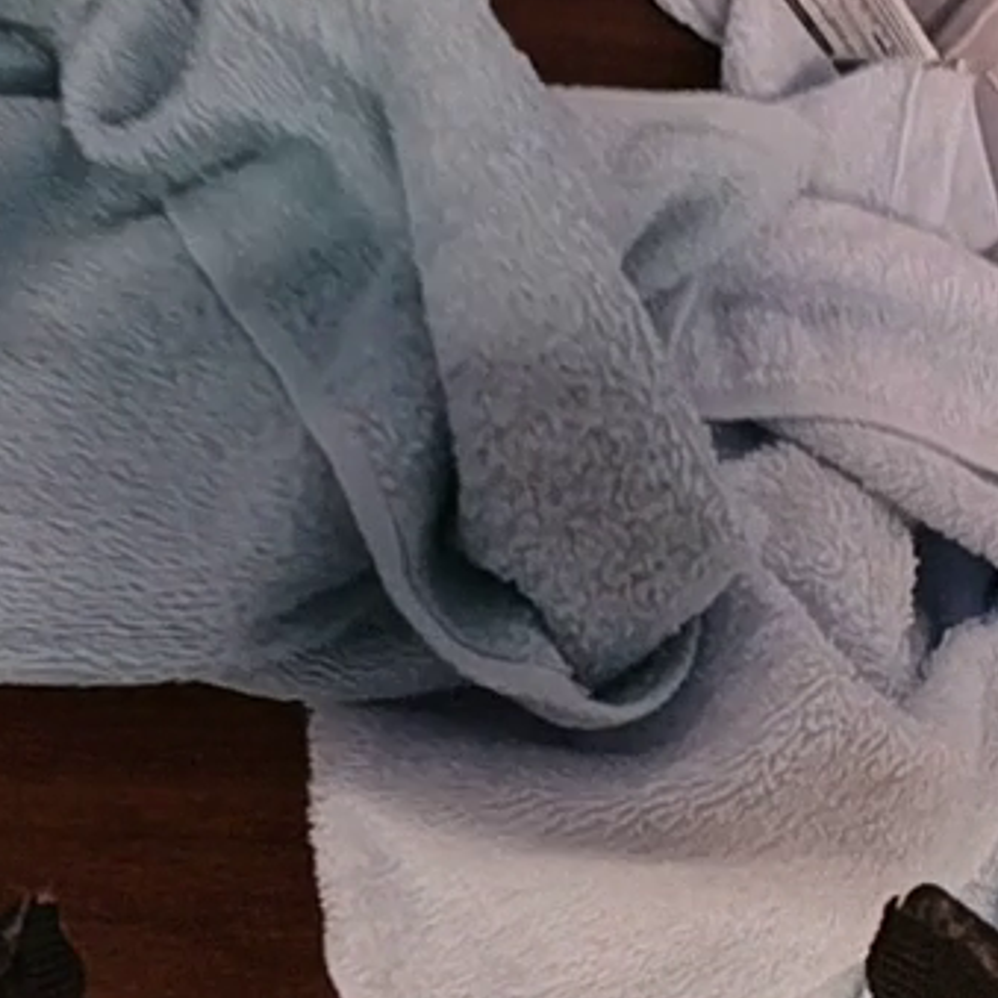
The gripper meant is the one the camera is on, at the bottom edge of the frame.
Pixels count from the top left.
Q: Tell me the up/down offset of the towel at (681, 522) relative to the end effector's line of sight in the wrist image. (in centimetres) Count down as positive.
A: -1.5
Q: How far must you still advance to be level with the towel at (681, 522)? (in centimetres)
A: 6.7
Q: Sideways move to line up with the towel at (681, 522), please. (in centimetres) Positive means right.
A: +3.0
